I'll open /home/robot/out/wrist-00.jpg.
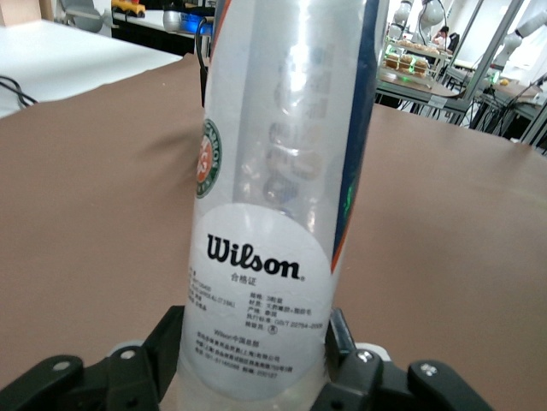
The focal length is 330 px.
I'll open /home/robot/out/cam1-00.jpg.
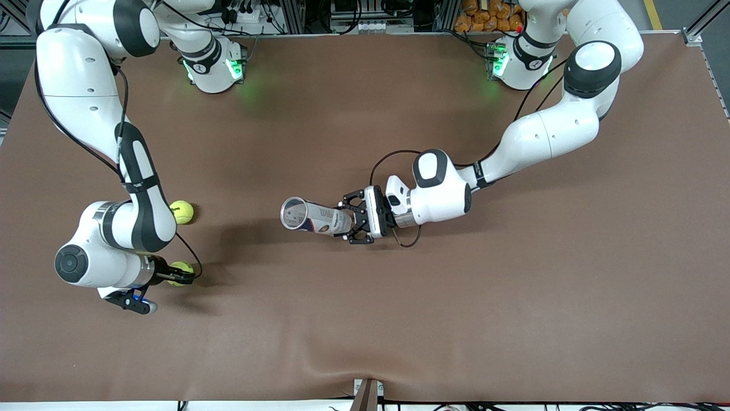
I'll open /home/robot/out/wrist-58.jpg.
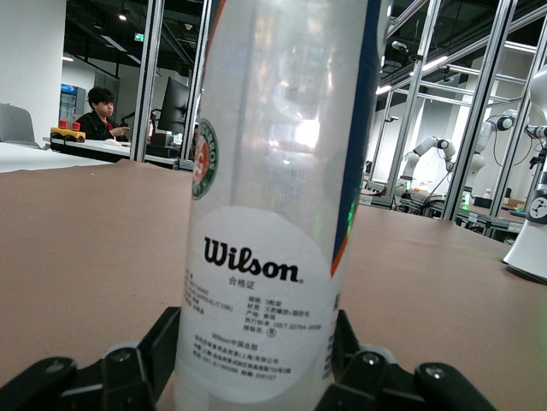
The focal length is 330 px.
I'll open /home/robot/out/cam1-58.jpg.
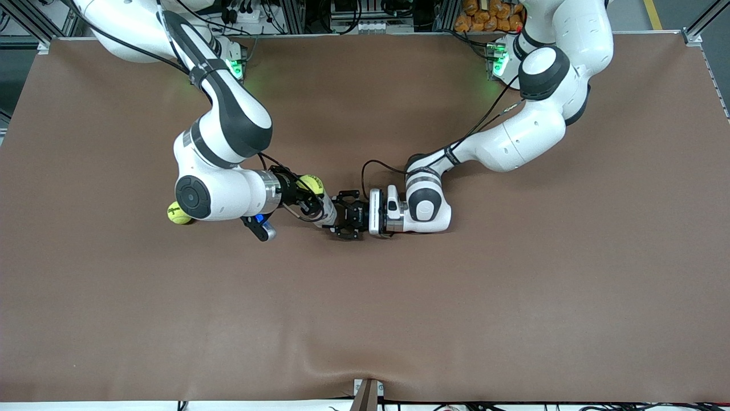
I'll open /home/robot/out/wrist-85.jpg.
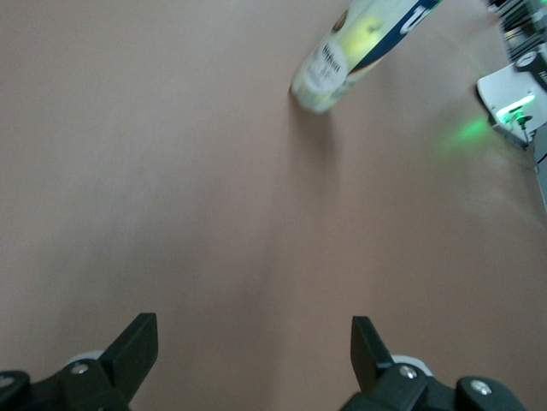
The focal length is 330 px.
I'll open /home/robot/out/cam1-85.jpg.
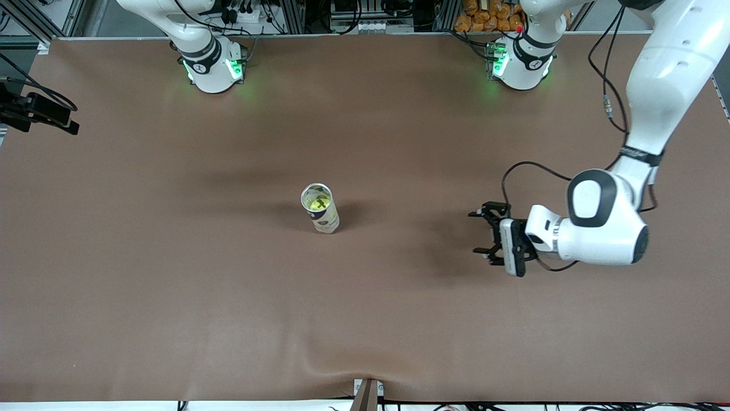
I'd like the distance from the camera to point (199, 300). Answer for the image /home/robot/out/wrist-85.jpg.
around 31.1 cm
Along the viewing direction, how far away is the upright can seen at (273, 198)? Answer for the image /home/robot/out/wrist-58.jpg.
around 11.5 cm
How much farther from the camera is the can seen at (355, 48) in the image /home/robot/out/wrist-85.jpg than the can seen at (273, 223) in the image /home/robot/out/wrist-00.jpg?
28.6 cm
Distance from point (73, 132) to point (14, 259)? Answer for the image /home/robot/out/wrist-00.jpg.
around 28.6 cm
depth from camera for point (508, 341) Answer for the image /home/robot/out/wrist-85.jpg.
around 53.2 cm
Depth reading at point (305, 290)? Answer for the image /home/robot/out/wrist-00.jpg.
around 11.5 cm
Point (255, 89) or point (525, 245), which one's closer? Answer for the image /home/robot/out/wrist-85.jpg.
point (255, 89)
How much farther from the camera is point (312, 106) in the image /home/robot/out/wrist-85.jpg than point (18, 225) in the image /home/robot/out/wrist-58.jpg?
12.4 cm
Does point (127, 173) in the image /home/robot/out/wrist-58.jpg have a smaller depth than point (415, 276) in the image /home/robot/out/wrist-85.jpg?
no
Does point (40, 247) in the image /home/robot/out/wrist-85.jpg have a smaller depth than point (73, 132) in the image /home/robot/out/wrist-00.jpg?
yes
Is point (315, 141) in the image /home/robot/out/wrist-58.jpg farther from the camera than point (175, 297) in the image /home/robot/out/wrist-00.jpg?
no
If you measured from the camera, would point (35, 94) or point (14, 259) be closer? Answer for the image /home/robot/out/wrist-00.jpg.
point (14, 259)
